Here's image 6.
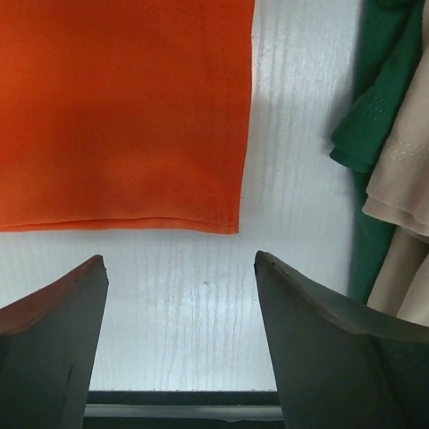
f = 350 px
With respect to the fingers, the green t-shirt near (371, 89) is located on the right.
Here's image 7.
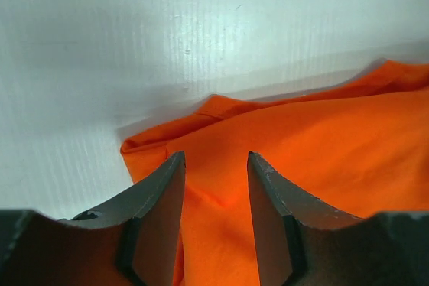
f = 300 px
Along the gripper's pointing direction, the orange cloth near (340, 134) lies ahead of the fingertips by 3.6 cm.
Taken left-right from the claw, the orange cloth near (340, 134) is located 8.0 cm right.
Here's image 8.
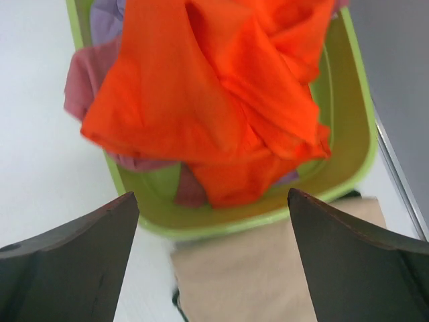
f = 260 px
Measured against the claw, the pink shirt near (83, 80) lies left.
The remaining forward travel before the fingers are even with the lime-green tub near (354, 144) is 12.4 cm.
